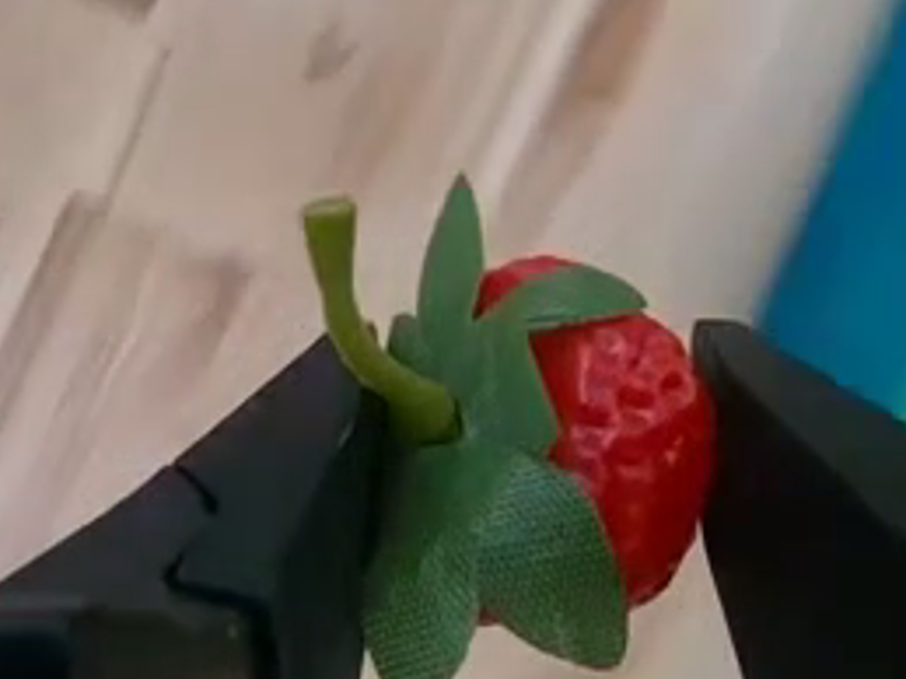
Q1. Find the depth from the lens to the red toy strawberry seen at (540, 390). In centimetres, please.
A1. 8.9 centimetres

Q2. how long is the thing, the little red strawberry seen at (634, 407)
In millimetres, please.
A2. 22 millimetres

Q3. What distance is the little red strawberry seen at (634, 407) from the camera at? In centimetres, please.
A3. 8.9 centimetres

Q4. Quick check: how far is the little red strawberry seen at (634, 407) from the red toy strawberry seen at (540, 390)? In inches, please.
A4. 0.3 inches

